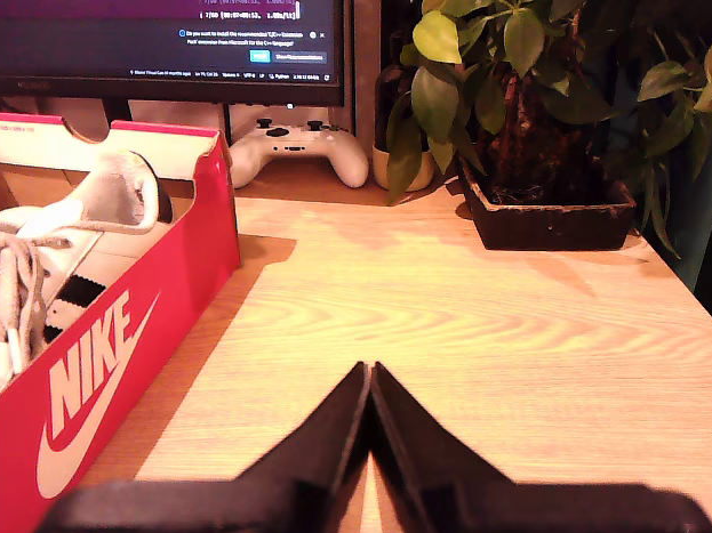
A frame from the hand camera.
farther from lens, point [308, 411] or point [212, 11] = Point [212, 11]
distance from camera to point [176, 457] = 269 millimetres
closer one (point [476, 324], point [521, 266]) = Point [476, 324]
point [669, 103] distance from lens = 376 millimetres
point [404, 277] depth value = 408 millimetres
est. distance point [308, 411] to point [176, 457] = 71 millimetres
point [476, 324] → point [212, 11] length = 314 millimetres
